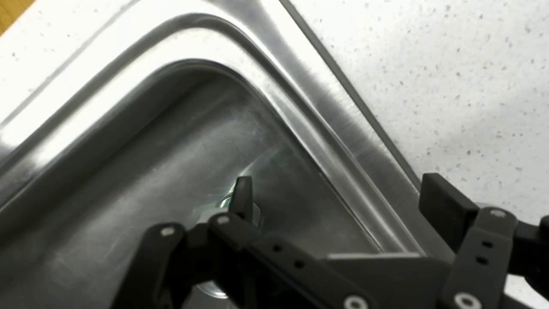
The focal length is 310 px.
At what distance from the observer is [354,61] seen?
0.201 meters

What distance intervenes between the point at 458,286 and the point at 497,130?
177 mm

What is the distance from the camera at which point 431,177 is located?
152 mm

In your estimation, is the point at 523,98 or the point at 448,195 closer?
the point at 448,195

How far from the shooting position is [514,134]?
0.211 m

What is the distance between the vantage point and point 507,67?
0.659 feet

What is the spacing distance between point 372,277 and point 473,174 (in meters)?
0.171

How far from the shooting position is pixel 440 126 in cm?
21.1

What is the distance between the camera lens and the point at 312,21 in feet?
0.641

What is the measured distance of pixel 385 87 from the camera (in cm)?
20.5

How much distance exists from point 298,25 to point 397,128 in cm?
9.4

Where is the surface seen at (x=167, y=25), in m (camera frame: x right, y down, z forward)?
(-0.065, -0.077, 0.188)

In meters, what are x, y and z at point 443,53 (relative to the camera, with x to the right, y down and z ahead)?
(0.105, -0.064, 0.199)

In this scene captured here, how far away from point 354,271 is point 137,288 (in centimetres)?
6.1

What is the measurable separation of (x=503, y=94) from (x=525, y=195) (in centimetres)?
7.5

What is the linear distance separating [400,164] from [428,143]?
0.079 feet

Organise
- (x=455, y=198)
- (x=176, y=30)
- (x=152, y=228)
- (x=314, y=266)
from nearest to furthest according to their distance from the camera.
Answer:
(x=314, y=266) → (x=152, y=228) → (x=455, y=198) → (x=176, y=30)

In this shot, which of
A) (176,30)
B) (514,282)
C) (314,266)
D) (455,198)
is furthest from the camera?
(514,282)

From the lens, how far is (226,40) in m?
0.196

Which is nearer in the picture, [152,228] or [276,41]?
[152,228]

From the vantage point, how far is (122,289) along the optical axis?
0.084 metres

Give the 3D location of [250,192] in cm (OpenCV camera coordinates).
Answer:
(-1.2, 1.7, 14.3)
